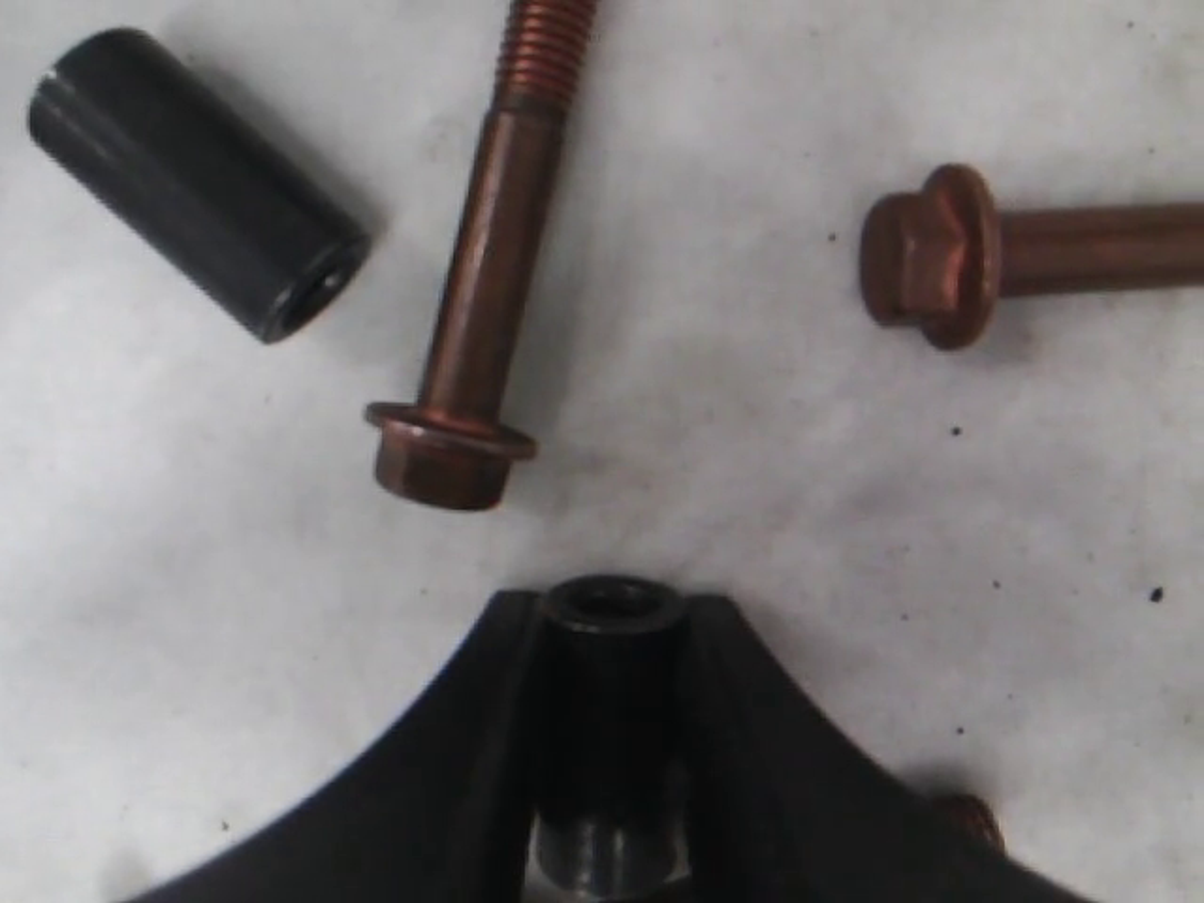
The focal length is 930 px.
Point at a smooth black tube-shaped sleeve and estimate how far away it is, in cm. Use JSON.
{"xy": [132, 123], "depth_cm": 9.9}
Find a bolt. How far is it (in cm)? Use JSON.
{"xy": [448, 452], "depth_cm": 10.4}
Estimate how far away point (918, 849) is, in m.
0.065
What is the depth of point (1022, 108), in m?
0.110
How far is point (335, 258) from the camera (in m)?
0.104
